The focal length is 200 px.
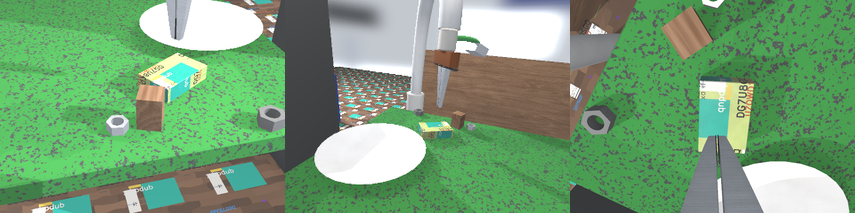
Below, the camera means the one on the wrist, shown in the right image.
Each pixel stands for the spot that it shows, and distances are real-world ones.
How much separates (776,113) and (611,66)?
0.211 meters

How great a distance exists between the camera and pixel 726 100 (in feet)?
0.733

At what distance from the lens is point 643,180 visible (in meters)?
0.296

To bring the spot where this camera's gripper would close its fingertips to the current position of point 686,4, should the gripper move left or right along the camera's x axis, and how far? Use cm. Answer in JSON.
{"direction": "left", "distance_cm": 3.2}

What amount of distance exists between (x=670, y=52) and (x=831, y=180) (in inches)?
10.40

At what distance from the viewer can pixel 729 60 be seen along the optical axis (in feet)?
0.761

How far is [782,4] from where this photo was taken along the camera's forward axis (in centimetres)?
21.1

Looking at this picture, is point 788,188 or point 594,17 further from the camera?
point 594,17

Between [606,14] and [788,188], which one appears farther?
[606,14]

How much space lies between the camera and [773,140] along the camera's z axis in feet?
0.886

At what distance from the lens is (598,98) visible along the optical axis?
25.0cm

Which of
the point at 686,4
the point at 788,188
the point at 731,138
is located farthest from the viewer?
the point at 788,188

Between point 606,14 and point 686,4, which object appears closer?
point 686,4

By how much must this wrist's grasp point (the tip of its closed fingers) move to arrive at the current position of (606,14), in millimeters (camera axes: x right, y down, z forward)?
(-416, -390, 600)

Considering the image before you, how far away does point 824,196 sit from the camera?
0.288 m

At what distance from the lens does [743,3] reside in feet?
0.692

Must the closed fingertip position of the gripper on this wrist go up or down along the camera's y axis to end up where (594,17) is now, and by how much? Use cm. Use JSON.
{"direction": "up", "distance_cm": 38.0}

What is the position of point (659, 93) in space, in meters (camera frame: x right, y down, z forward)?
(-0.066, -0.016, 0.247)

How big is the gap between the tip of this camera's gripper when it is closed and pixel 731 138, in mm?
68

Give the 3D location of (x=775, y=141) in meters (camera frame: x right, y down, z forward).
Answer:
(0.085, 0.047, 0.271)

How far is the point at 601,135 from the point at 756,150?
21.4cm

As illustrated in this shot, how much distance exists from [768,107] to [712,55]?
0.315 ft

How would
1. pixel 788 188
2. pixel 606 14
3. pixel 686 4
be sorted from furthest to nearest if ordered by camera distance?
pixel 606 14 → pixel 788 188 → pixel 686 4

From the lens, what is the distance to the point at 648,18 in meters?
0.217

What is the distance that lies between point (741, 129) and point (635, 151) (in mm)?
152

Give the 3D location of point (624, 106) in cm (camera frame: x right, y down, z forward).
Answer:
(-11.2, 0.0, 25.4)

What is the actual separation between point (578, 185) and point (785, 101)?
646 millimetres
